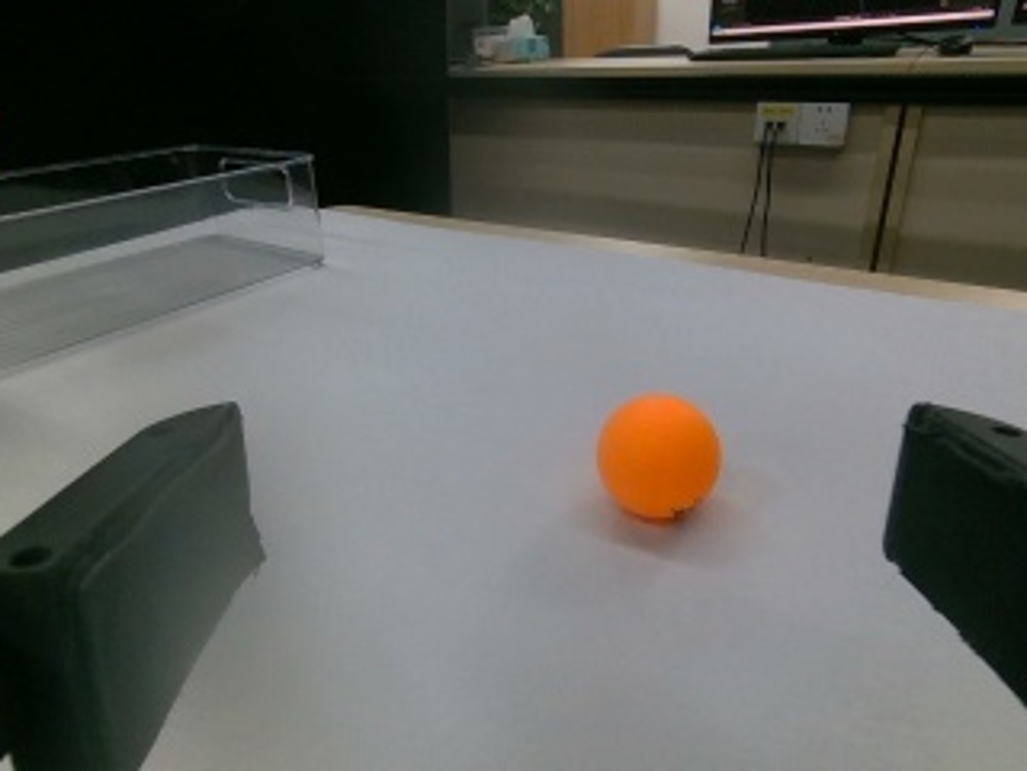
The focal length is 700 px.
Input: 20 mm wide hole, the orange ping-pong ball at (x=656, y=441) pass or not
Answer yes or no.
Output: No
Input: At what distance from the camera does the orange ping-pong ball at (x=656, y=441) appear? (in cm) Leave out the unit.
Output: 21.1
